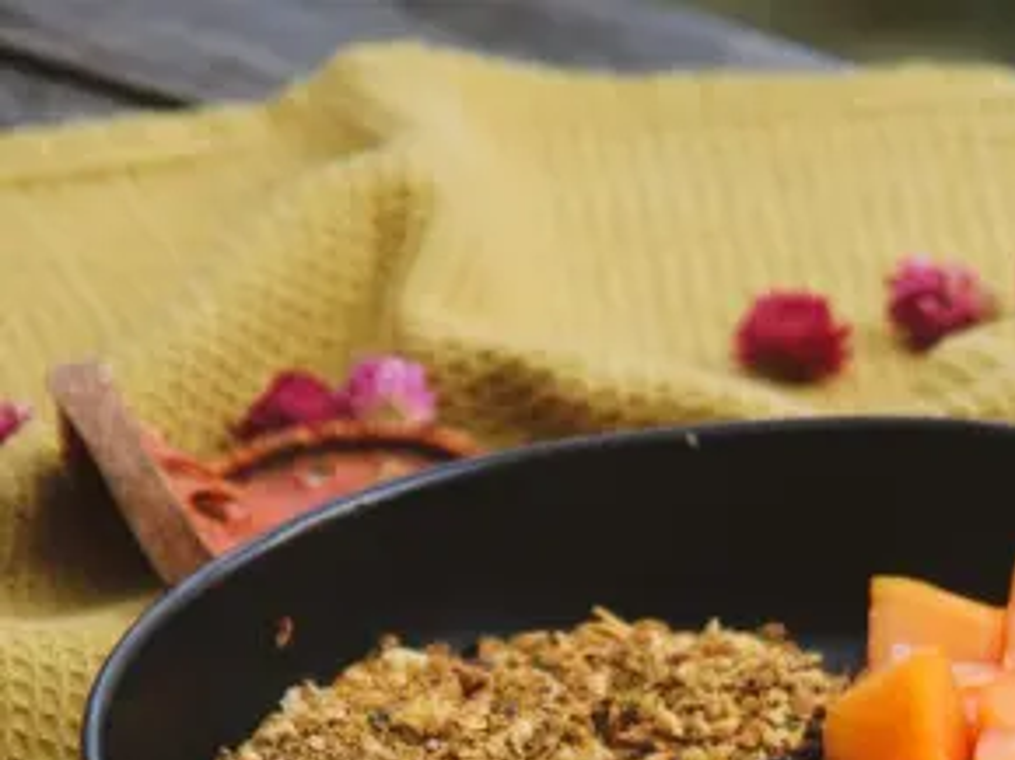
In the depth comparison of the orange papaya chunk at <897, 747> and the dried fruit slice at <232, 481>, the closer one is the orange papaya chunk.
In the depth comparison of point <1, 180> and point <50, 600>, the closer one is point <50, 600>.
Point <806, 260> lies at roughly 85.8 centimetres from the camera.
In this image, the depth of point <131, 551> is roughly 74.7 centimetres.
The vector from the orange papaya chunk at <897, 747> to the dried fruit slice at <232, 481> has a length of 16.6 centimetres.
